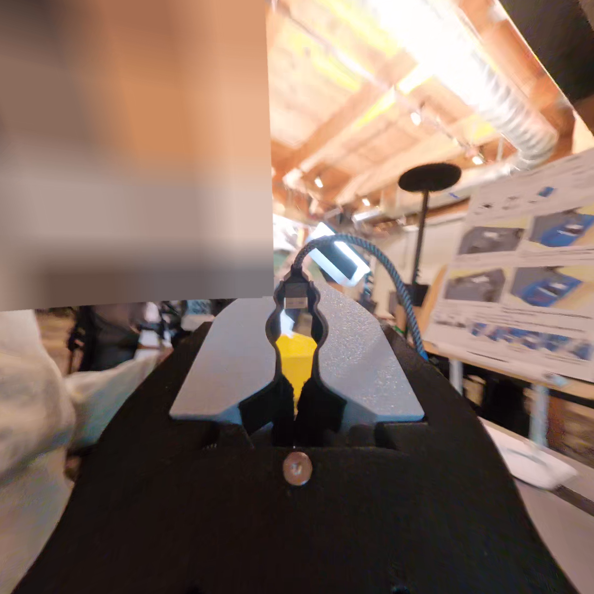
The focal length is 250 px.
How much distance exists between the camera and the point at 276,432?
262mm

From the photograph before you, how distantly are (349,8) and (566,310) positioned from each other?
2.917 m

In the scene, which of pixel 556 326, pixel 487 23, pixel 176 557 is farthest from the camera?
pixel 487 23

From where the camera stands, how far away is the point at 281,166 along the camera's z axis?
4.772 m

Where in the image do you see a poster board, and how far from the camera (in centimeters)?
[514,273], 49.3 centimeters

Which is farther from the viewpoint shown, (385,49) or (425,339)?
(385,49)

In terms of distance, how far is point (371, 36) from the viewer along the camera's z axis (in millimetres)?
2252

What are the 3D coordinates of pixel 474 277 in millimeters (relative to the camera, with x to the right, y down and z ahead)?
(395, -44, 555)

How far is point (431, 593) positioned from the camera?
0.120ft

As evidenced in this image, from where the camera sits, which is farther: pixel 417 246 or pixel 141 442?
pixel 417 246

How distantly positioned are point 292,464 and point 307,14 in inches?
127.21

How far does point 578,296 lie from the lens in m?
0.401

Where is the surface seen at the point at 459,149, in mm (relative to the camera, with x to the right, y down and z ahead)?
(1991, -1805, 3058)

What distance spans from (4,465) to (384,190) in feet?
16.524

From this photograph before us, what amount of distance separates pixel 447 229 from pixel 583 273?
17.520ft

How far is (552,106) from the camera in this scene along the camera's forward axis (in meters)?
2.374

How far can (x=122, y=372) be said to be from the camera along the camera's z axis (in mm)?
338

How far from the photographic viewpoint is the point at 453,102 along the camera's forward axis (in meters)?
2.877
